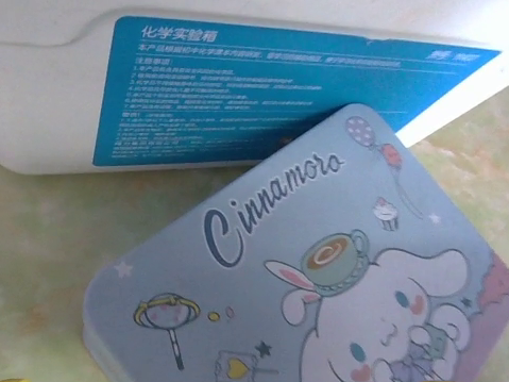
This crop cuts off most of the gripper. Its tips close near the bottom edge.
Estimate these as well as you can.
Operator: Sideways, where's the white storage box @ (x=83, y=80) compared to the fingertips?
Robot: left by 4.8 centimeters
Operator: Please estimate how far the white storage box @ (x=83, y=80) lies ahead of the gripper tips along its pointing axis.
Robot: 7.8 centimeters
